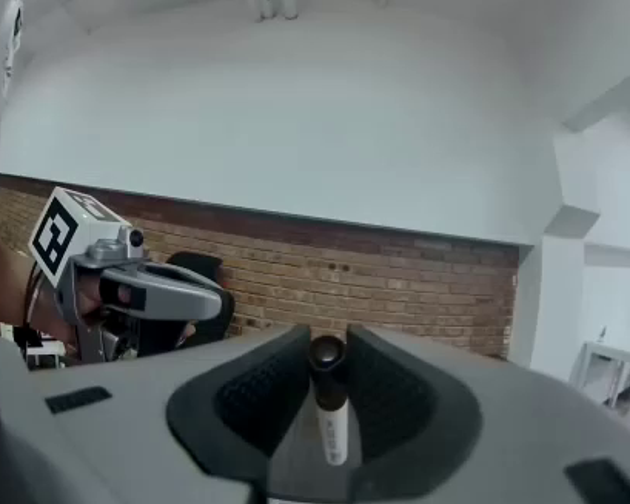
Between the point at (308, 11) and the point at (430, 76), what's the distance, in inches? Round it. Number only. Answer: 39
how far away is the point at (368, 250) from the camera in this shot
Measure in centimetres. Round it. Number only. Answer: 121
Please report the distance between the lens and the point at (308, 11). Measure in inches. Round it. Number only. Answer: 44
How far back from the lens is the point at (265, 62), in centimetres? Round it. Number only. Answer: 113
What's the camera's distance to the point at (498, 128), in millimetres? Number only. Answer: 1033
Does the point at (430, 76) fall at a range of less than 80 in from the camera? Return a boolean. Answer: True
